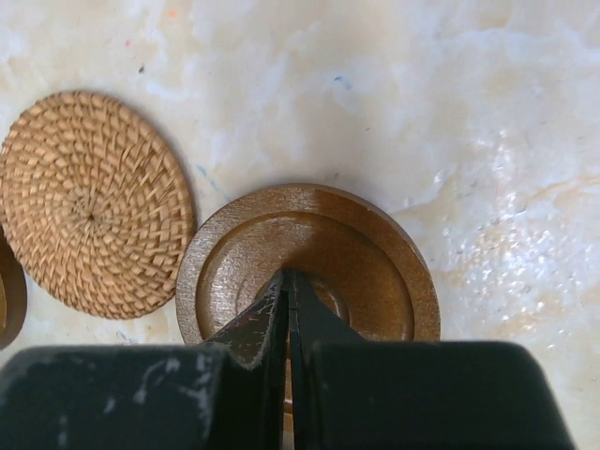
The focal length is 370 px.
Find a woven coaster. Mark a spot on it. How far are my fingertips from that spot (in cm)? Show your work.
Where the fingertips would meet: at (290, 278), depth: about 14.9 cm
Woven coaster: at (97, 210), depth: about 16.3 cm
Ahead = object depth - fingertip depth = 16.3 - 14.9 = 1.4 cm
Right of the fingertips: about -8.7 cm
Down from the fingertips: about -2.8 cm
Distance = sqrt(ahead^2 + right^2 + down^2) = sqrt(1.4^2 + (-8.7)^2 + (-2.8)^2) = 9.2 cm
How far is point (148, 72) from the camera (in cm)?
14.7
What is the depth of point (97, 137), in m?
0.16
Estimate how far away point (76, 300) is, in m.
0.18
